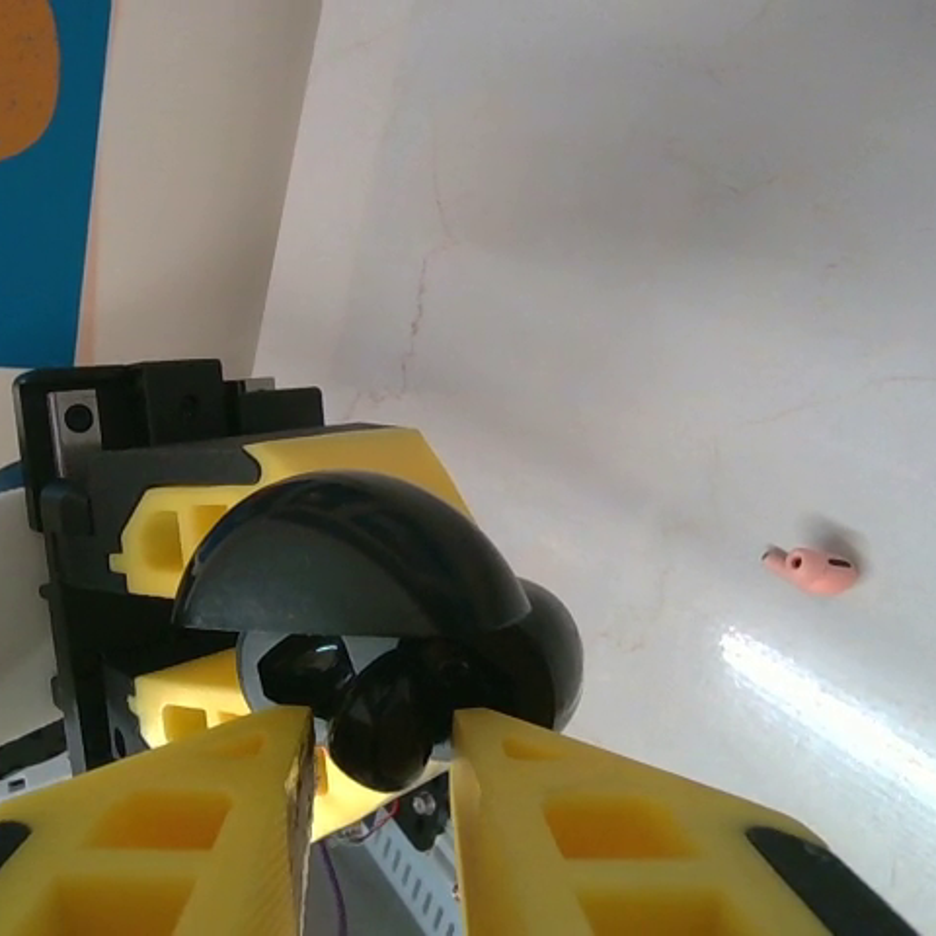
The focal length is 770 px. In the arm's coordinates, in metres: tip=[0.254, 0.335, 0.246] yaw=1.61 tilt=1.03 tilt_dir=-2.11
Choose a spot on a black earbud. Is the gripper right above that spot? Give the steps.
Black earbud: pixel (387, 726)
Going straight down, the gripper lands at: (383, 742)
Offset right in the picture ~ 0.003 m
Offset up in the picture ~ 0.003 m
Picture right, in the arm's axes = (cos(yaw), sin(yaw)) = (cos(1.61), sin(1.61)) = (-0.039, 0.999)
Picture up, in the arm's axes = (-sin(yaw), cos(yaw)) = (-0.999, -0.039)
Move = offset right * picture right + offset up * picture up = 0.003 * (-0.039, 0.999) + 0.003 * (-0.999, -0.039) = (-0.003, 0.003) m
Target = tip + move = (0.254, 0.335) + (-0.003, 0.003) = (0.251, 0.338) m
Length of the move = sqrt((-0.003)**2 + 0.003**2) = 0.004 m
Lined up (within 0.02 m)? 0.004 < 0.02, so yes
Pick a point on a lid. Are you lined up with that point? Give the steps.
Lid: pixel (338, 556)
Going straight down, the gripper lands at: (383, 742)
Offset right in the picture ~ 0.005 m (measured in the arm's xy plane; from this camera angle, the point appears left of the landing spot)
Offset up in the picture ~ 0.023 m
Picture right, in the arm's axes = (cos(yaw), sin(yaw)) = (cos(1.61), sin(1.61)) = (-0.039, 0.999)
Picture up, in the arm's axes = (-sin(yaw), cos(yaw)) = (-0.999, -0.039)
Move = offset right * picture right + offset up * picture up = 0.005 * (-0.039, 0.999) + 0.023 * (-0.999, -0.039) = (-0.023, 0.004) m
Target = tip + move = (0.254, 0.335) + (-0.023, 0.004) = (0.231, 0.339) m
Length of the move = sqrt((-0.023)**2 + 0.004**2) = 0.023 m
Lined up (within 0.02 m)? 0.023 >= 0.02, so no
